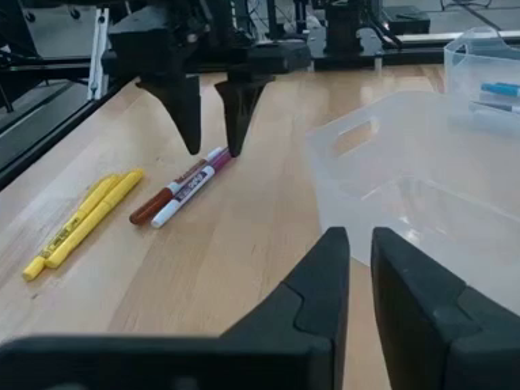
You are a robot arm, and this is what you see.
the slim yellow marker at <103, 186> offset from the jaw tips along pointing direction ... 28 cm
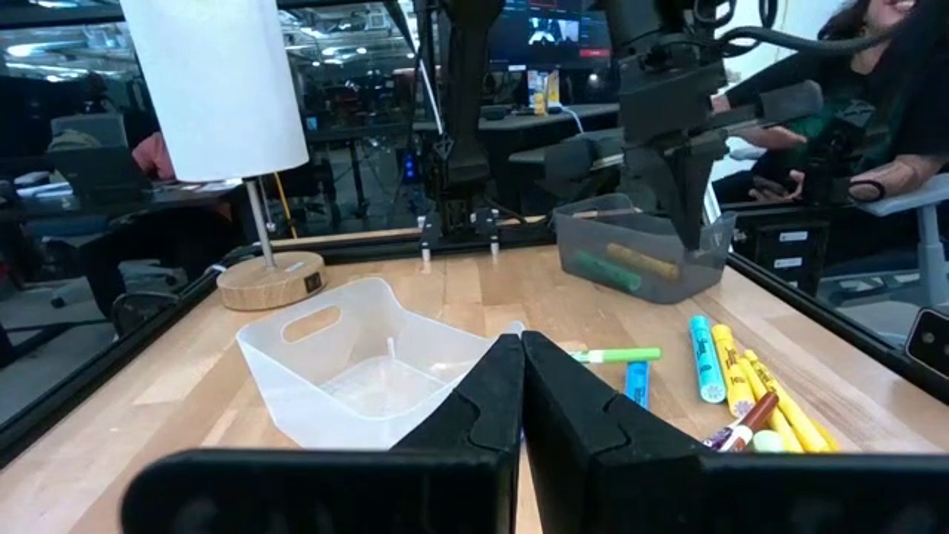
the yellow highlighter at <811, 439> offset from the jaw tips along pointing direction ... 16 cm
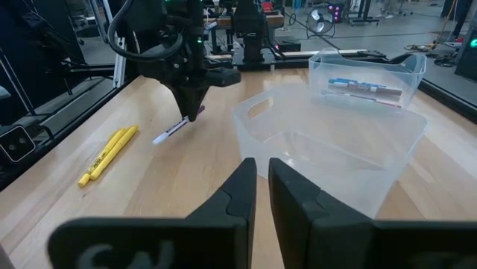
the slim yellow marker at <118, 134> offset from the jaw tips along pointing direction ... 29 cm
